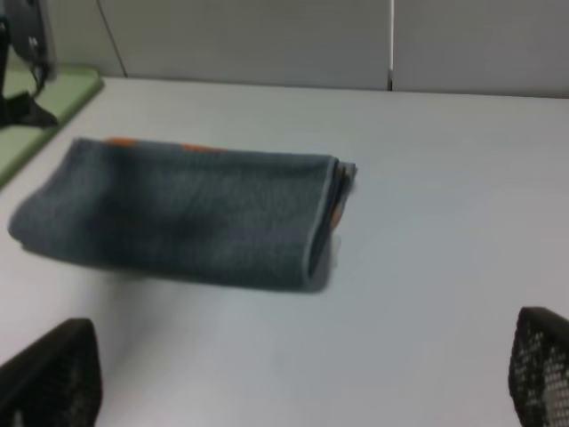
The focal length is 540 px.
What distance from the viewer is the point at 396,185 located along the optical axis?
23.12 inches

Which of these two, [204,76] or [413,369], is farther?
[204,76]

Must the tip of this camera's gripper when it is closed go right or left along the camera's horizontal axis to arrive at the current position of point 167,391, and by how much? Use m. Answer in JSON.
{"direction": "left", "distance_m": 0.098}

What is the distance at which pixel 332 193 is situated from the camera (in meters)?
0.562

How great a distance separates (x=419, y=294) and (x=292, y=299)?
0.368 feet

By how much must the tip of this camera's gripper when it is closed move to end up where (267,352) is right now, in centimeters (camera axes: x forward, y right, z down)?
(33.5, -1.8, 8.6)

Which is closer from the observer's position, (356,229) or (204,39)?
(356,229)

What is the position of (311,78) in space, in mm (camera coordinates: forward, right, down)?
(734, 34, -183)

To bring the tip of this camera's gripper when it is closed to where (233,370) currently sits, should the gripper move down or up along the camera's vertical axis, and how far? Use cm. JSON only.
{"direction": "down", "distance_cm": 9.9}

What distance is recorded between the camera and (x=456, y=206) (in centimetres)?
55.5

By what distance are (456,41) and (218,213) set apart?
1.149 ft

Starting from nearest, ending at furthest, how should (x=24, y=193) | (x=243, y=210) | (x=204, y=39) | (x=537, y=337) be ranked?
(x=537, y=337) → (x=243, y=210) → (x=24, y=193) → (x=204, y=39)

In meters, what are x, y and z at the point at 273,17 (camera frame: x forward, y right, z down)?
(0.682, -0.016, -0.247)

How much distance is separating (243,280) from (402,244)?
0.517ft

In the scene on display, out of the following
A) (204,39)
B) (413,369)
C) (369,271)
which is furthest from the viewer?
(204,39)

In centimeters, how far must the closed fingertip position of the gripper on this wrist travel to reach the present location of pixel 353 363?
33.5

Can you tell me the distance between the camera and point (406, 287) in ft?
1.600

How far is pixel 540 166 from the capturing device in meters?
0.585

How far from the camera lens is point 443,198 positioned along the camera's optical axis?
56.5cm

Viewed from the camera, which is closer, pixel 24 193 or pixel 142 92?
pixel 24 193

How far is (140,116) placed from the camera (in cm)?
73.6

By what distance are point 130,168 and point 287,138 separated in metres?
0.191

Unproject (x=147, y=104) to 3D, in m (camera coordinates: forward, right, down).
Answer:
(0.756, -0.193, -0.152)

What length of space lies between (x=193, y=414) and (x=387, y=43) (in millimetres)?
482

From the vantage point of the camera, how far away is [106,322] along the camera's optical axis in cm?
49.8

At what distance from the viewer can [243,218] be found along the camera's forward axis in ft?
1.809

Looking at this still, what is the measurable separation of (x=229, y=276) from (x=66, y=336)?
1.319 feet
